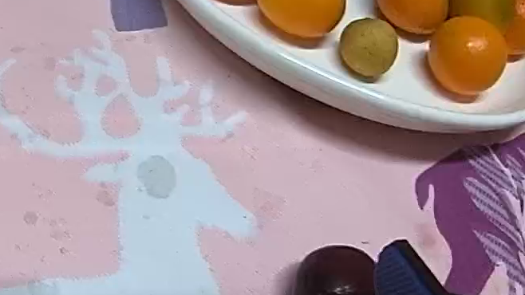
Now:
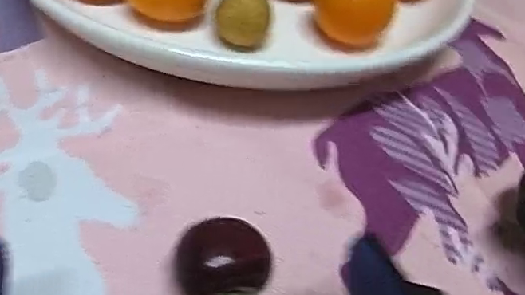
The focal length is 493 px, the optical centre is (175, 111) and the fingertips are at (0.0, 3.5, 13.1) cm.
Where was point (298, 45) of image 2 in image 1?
[411, 83]
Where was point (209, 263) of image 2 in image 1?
[336, 290]
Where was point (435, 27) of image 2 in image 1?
out of view
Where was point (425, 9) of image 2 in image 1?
[524, 72]
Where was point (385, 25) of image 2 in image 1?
[492, 83]
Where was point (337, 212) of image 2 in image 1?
[429, 252]
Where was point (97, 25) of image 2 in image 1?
[236, 25]
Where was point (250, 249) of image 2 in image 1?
[368, 281]
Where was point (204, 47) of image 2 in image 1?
[328, 68]
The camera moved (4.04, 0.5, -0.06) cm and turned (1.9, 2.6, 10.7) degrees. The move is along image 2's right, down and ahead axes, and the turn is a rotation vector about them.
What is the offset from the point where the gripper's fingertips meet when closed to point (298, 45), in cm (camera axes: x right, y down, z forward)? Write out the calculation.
Match in image 1: (411, 83)
Lens distortion: too large to triangulate
Estimated depth ~ 21.8 cm
Right of the camera ~ 5.6 cm
Down from the camera ~ -3.0 cm
Offset = (right, down, depth) - fingertips = (5.6, -3.0, 21.8) - (0.0, 3.5, 13.1) = (5.6, -6.5, 8.7) cm
Between the fingers? no
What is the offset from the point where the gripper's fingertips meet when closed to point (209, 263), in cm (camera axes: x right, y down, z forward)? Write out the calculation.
Match in image 1: (336, 290)
Lens distortion: too large to triangulate
Estimated depth ~ 13.4 cm
Right of the camera ~ 1.0 cm
Down from the camera ~ 4.3 cm
Offset = (right, down, depth) - fingertips = (1.0, 4.3, 13.4) - (0.0, 3.5, 13.1) = (1.0, 0.8, 0.3) cm
Between the fingers? yes
